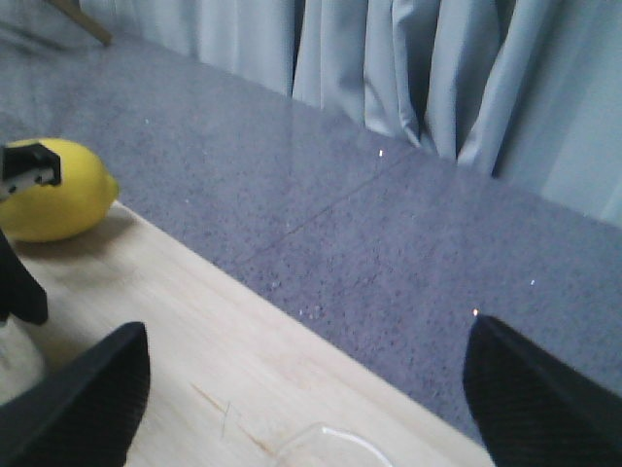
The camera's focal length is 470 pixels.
Q1. ok so the surface at (243, 374) and the surface at (311, 44), which one is further away from the camera in this shot
A: the surface at (311, 44)
B: the surface at (243, 374)
A1. A

Q2. How far off is the surface at (384, 110) from the surface at (474, 375)?
A: 496 mm
B: 247 mm
C: 61 mm
D: 123 mm
A2. A

Q3. How far does the camera sit from the surface at (55, 375)?
A: 88 mm
B: 41 mm
A3. A

Q4. Depth to the surface at (315, 366), please.
A: 406 mm
B: 265 mm
A4. B

Q5. Please tell me the depth of the surface at (431, 362) as seen from the camera.
A: 300 mm
B: 536 mm
C: 957 mm
D: 168 mm
A5. A

